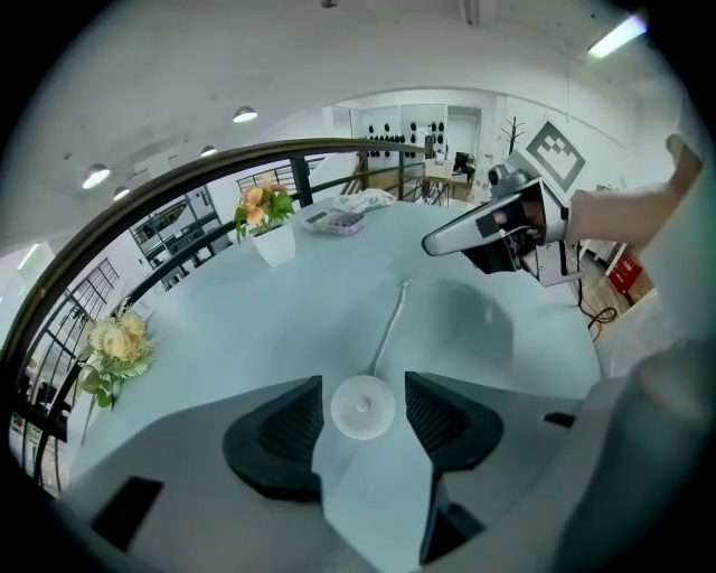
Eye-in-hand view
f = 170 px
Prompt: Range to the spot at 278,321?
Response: approximately 20.0 cm

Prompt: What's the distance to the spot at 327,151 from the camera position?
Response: approximately 69.0 cm

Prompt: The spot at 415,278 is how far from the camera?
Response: approximately 24.3 cm

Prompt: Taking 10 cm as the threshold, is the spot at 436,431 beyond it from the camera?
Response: no

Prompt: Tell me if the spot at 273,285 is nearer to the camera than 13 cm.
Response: no

